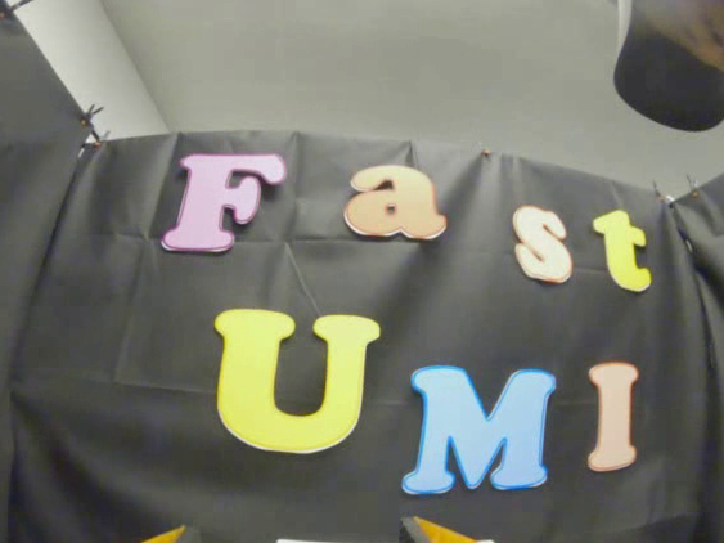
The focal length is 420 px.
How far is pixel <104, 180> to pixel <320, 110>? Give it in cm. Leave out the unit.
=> 192.5
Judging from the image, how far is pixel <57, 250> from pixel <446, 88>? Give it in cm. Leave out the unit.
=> 235.9
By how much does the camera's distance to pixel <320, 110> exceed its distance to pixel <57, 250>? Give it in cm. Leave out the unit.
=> 177.9
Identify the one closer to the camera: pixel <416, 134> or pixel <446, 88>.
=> pixel <446, 88>
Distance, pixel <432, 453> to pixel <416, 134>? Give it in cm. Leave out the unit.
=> 250.5
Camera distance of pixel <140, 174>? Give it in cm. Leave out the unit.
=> 105.4
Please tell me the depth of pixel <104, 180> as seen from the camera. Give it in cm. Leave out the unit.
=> 102.2
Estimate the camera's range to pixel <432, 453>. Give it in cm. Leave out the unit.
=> 78.2
